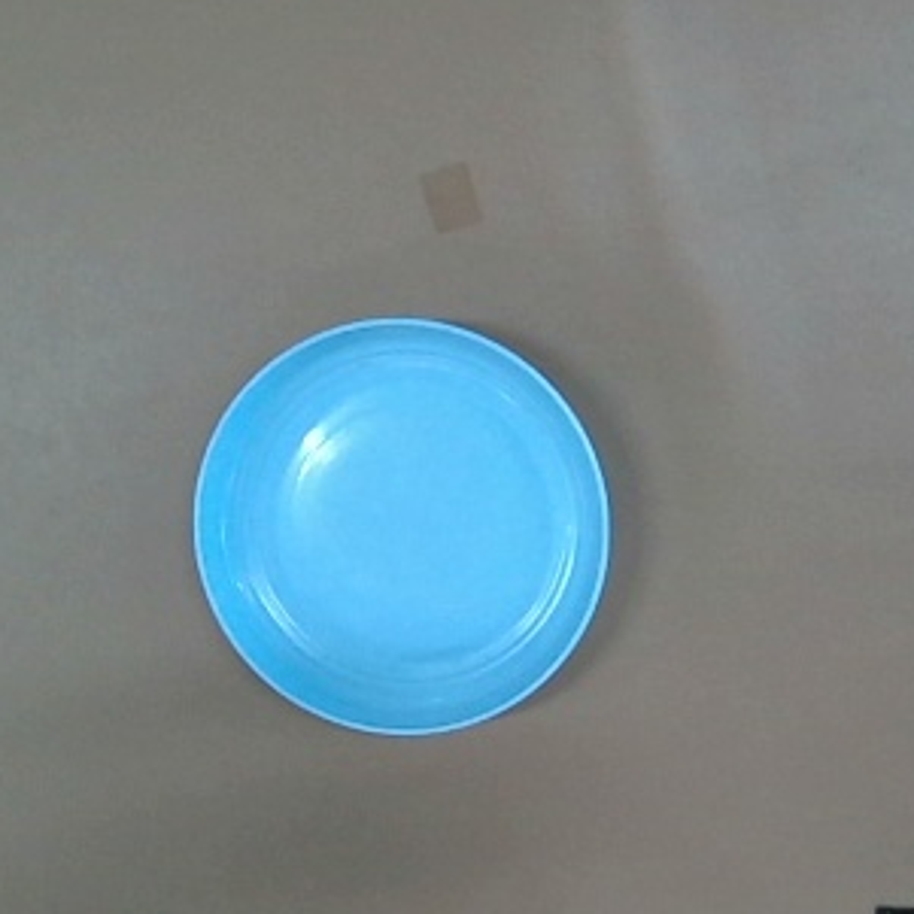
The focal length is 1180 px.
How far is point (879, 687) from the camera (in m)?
0.579
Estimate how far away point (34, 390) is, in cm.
57.9
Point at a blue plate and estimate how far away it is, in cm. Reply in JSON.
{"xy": [402, 526], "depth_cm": 57.5}
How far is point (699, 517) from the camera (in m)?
0.574
